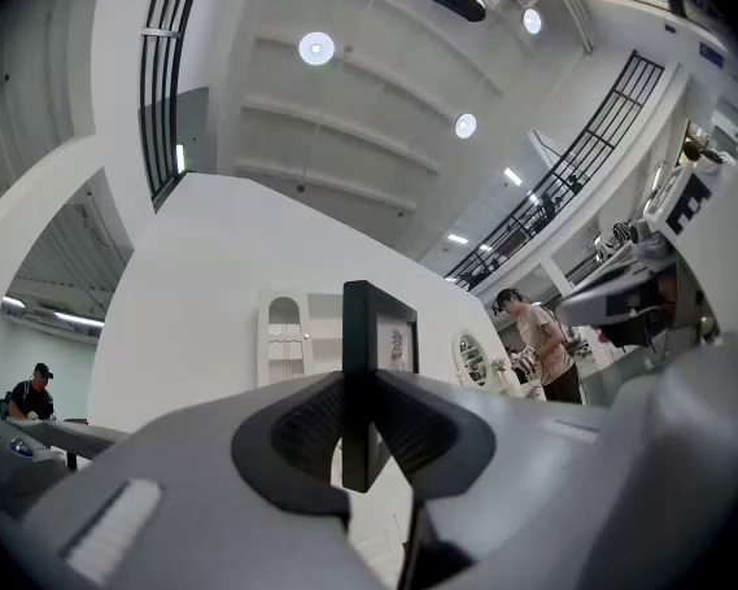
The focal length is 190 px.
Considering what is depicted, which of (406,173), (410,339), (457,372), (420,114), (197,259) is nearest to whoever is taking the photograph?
(410,339)

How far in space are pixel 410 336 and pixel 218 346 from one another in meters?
1.246

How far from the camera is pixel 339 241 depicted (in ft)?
6.759

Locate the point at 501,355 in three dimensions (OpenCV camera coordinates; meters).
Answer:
(1.701, 0.810, 2.235)

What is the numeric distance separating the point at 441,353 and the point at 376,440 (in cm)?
186.9

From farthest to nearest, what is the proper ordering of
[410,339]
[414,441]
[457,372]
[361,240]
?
[361,240] → [457,372] → [410,339] → [414,441]

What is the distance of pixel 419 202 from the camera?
15.530 ft

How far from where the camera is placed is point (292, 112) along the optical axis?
2.434 m

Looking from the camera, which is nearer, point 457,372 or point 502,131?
point 457,372

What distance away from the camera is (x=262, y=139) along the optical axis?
2.633 m

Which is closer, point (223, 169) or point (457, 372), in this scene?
point (457, 372)

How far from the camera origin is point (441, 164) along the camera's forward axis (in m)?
3.900

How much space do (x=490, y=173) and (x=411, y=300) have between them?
4568 mm

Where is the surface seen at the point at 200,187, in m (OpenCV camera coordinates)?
(-1.876, -1.165, 1.548)

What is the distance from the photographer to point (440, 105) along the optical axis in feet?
9.129

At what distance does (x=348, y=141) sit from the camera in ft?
10.360

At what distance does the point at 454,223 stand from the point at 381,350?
6.097 meters

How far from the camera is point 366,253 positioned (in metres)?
2.170

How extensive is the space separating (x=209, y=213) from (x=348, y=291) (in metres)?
2.135

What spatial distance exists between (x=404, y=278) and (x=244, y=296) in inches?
64.18

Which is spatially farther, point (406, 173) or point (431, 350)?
point (406, 173)

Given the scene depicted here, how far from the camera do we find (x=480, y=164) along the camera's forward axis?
149.38 inches

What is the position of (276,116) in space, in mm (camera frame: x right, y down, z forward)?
(-1582, -3074, 2372)
